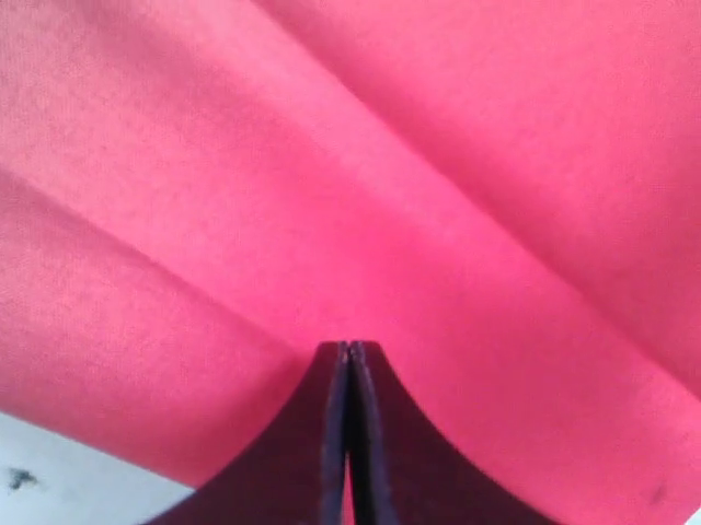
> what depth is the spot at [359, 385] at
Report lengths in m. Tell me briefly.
The distance between the lens and the spot at [359, 385] is 0.095 metres.
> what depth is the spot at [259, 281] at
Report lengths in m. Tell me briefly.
The distance between the lens and the spot at [259, 281] is 0.127 metres.
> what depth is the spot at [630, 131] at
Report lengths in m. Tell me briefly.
The distance between the lens and the spot at [630, 131] is 0.140 metres.
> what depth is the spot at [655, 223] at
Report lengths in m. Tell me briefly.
The distance between the lens and the spot at [655, 223] is 0.154 metres.
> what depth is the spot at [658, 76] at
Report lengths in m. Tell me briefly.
The distance between the lens and the spot at [658, 76] is 0.136 metres.
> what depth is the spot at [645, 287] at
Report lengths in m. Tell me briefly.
The distance between the lens and the spot at [645, 287] is 0.161 metres.
